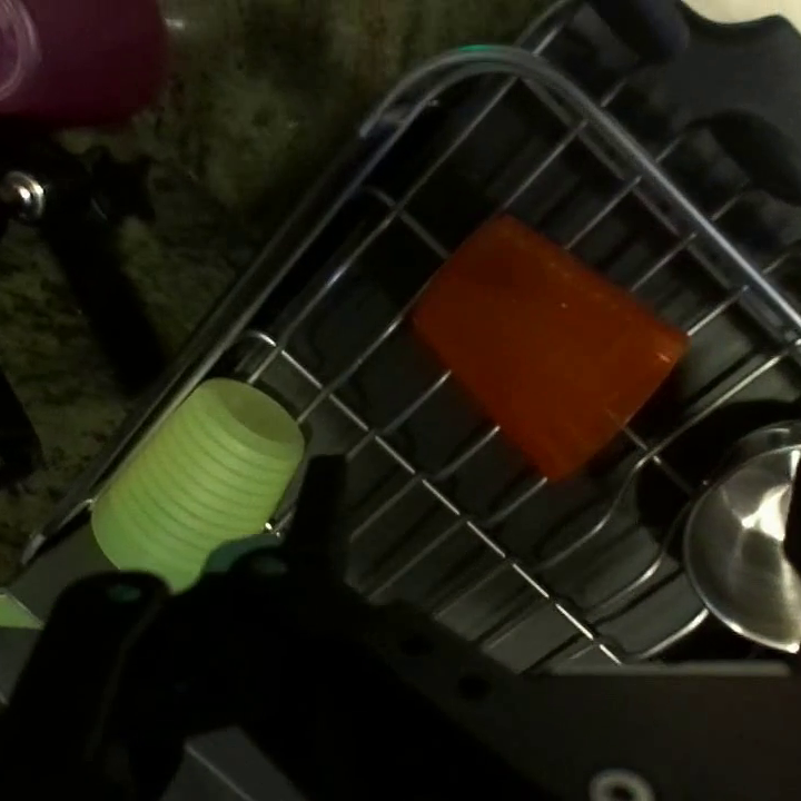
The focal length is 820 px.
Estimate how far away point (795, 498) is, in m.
0.157
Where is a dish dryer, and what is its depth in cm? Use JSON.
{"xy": [374, 391], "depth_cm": 39.9}
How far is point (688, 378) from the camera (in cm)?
36.9
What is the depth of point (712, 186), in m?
0.337
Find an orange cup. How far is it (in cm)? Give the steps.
Location: (550, 345)
Edges: (447, 260), (630, 420)
Size in pixels = √((630 - 447)² + (420 - 260)²) = 243 px
Physical size ≈ 8.9 cm
Depth = focal length × physical size / size in pixels = 820 × 8.9 / 243 = 30.0 cm
